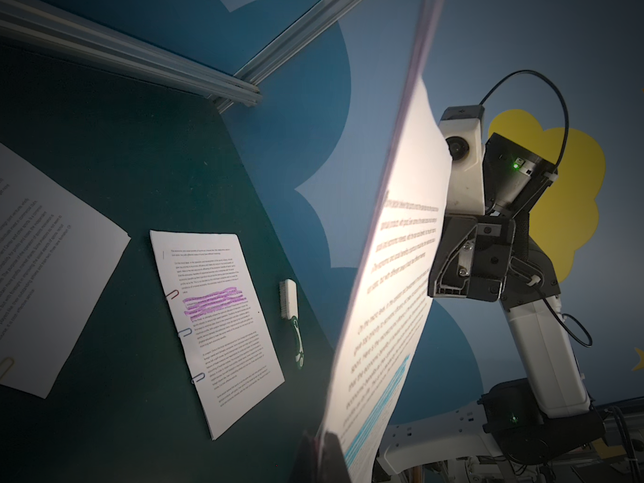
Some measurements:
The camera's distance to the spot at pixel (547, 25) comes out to 0.587 m.
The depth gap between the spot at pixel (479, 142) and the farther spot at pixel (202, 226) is 0.312 m.
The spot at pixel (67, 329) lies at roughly 0.322 m from the camera.
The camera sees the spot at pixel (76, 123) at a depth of 0.419 m.
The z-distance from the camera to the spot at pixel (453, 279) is 0.265 m.
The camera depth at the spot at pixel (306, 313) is 0.766 m.
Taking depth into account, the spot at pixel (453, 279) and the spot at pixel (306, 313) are 0.542 m apart.
